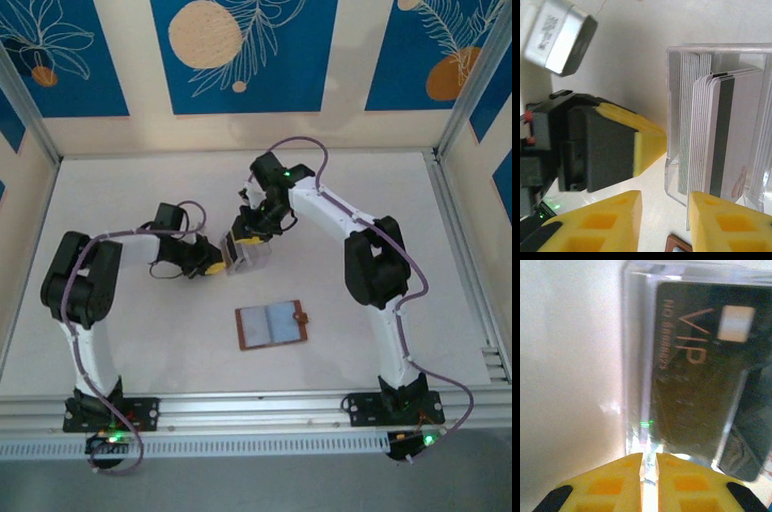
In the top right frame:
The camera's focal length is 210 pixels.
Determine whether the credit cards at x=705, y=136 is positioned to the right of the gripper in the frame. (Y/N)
Y
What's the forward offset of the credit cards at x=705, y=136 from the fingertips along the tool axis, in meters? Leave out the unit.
0.022
